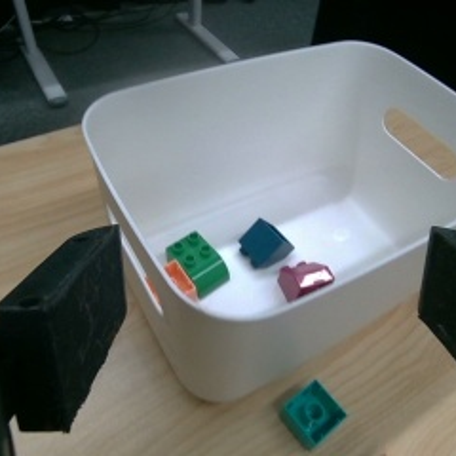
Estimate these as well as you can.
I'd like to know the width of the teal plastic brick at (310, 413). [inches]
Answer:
The span of the teal plastic brick at (310, 413) from edge to edge is 1.4 in.
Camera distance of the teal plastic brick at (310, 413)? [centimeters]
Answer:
In camera coordinates, the teal plastic brick at (310, 413) has a depth of 28.3 cm.
